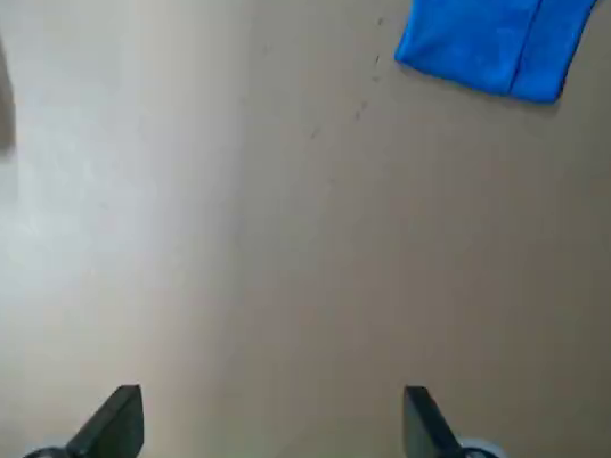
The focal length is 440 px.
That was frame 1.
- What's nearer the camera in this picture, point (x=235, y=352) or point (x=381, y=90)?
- That's point (x=381, y=90).
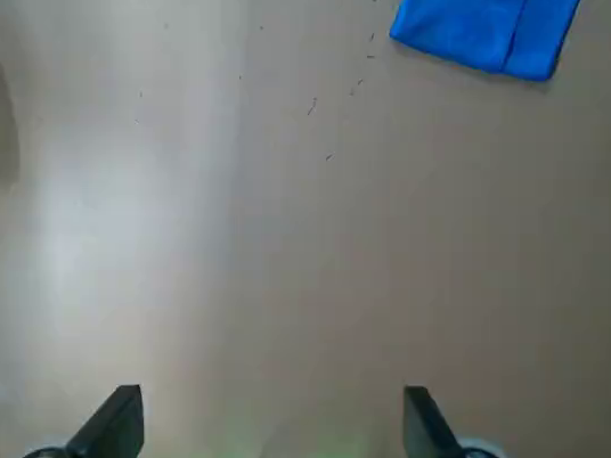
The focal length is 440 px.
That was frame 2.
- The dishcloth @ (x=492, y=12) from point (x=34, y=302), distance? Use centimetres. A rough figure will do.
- Best guess: 65 centimetres.
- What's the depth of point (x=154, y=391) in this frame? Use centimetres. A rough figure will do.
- Around 62 centimetres.
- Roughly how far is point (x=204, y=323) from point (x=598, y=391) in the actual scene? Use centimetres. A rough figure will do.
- 53 centimetres or so.
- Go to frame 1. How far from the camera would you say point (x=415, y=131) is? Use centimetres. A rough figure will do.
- Roughly 48 centimetres.
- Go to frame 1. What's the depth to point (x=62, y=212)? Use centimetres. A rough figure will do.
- It's roughly 52 centimetres from the lens.
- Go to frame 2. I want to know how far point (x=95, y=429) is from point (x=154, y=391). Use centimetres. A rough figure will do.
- Straight line: 56 centimetres.
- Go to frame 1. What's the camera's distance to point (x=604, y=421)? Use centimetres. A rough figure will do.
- It's about 57 centimetres away.
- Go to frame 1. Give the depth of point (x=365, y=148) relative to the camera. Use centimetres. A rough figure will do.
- 49 centimetres, roughly.
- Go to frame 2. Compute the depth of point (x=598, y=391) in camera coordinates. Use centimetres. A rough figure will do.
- Roughly 58 centimetres from the viewpoint.
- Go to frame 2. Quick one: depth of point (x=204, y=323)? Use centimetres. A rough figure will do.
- About 58 centimetres from the camera.
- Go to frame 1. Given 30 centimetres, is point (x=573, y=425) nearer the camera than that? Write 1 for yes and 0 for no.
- 0
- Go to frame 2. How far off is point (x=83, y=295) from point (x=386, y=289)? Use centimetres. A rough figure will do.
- 39 centimetres
